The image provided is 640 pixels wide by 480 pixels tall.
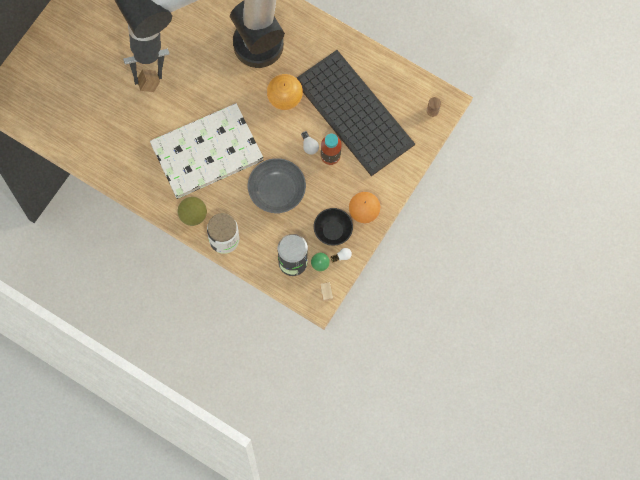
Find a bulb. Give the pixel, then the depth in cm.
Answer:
(309, 143), 320.6 cm

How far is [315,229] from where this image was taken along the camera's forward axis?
315.5 centimetres

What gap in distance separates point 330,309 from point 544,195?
4.043ft

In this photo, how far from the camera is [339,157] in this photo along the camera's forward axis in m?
3.214

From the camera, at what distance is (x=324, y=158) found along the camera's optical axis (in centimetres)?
320.3

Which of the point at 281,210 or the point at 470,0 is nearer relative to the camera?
the point at 281,210

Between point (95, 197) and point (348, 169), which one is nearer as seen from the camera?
point (348, 169)

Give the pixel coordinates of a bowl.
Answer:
(276, 185)

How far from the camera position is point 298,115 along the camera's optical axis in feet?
10.712

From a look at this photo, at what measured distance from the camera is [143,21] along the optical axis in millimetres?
2920

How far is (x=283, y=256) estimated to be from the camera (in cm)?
303.6

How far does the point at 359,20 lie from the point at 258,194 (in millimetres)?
1269

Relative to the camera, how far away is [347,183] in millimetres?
3217

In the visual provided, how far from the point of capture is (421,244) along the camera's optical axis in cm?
408.6

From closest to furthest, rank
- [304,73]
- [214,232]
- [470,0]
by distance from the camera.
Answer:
[214,232] → [304,73] → [470,0]

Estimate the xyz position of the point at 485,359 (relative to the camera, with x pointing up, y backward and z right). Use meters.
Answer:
(-0.345, -3.987, 0.477)

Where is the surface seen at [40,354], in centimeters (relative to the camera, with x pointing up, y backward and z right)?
(-31.8, -384.3, -77.7)

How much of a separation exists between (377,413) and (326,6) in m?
1.285

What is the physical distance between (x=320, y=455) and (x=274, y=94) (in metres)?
1.177
